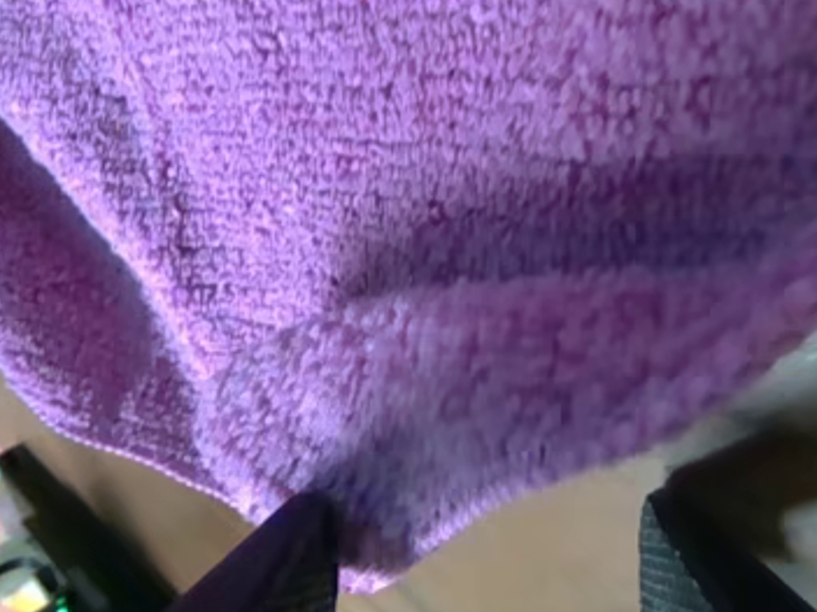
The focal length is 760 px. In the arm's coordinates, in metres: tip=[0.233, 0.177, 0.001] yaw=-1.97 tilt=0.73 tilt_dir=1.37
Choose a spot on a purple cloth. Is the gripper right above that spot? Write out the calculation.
Purple cloth: pixel (385, 159)
Where the gripper would land: (487, 539)
Gap right in the picture ≈ -0.030 m
Gap up in the picture ≈ 0.040 m
Picture right, in the arm's axes = (cos(yaw), sin(yaw)) = (cos(-1.97), sin(-1.97)) = (-0.389, -0.921)
Picture up, in the arm's axes = (-sin(yaw), cos(yaw)) = (0.921, -0.389)
Move = gap right × picture right + gap up × picture up = -0.030 × (-0.389, -0.921) + 0.040 × (0.921, -0.389) = (0.049, 0.012) m
New position = tip + move = (0.233, 0.177) + (0.049, 0.012) = (0.282, 0.189) m
Distance to move = √(0.049² + 0.012²) = 0.050 m
Lined up (within 0.02 m)? 0.050 ≥ 0.02, so no
